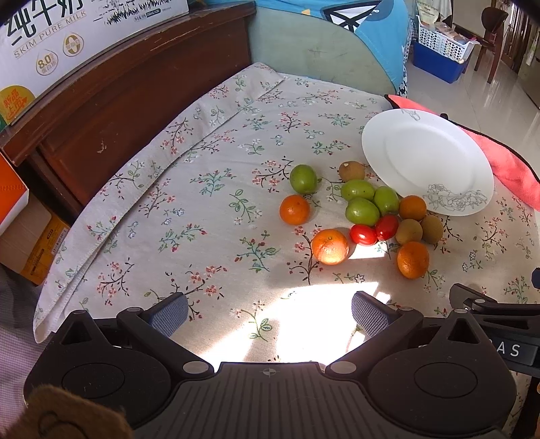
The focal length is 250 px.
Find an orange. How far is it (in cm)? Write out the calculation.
Location: (329, 244)
Edges: (311, 249), (348, 245)
Size in pixels = sqrt((348 - 311)**2 + (249 - 245)**2) = 37 px
True size ~ 3.3 cm
Depth = focal length * true size / size in pixels = 250 * 3.3 / 37 = 22.3 cm
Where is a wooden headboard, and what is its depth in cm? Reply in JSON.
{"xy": [105, 111], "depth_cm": 23.0}
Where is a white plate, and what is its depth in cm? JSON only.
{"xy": [417, 151], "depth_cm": 30.0}
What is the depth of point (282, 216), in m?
0.247
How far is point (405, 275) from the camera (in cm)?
20.7
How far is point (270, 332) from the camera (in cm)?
20.3
